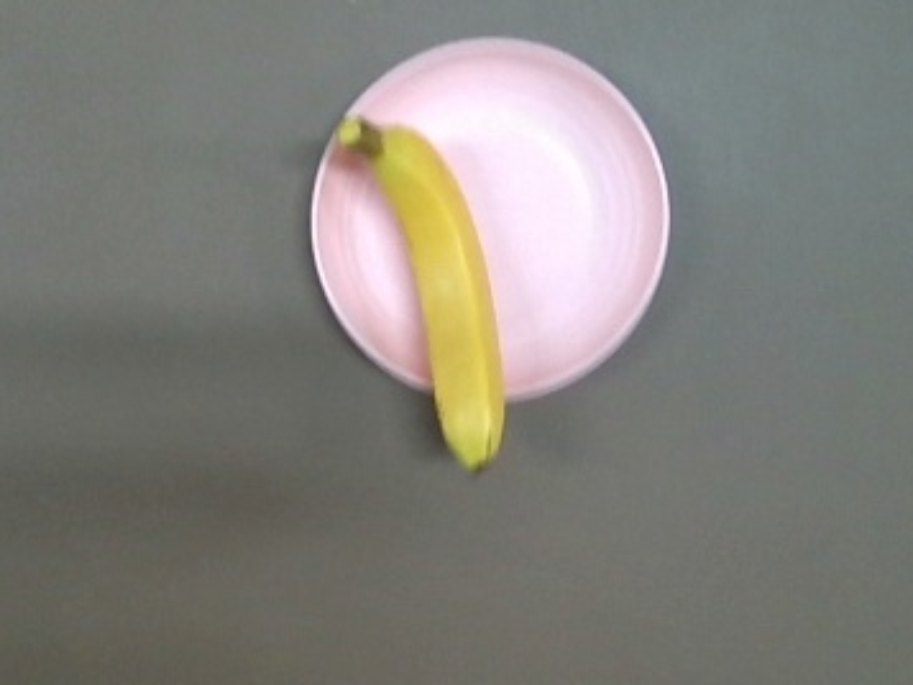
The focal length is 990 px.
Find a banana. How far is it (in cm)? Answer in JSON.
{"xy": [436, 218], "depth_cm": 52.3}
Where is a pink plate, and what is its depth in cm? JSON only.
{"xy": [556, 159], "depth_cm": 55.5}
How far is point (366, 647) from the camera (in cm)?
61.9
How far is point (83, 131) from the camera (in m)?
0.58
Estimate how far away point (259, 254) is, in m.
0.59
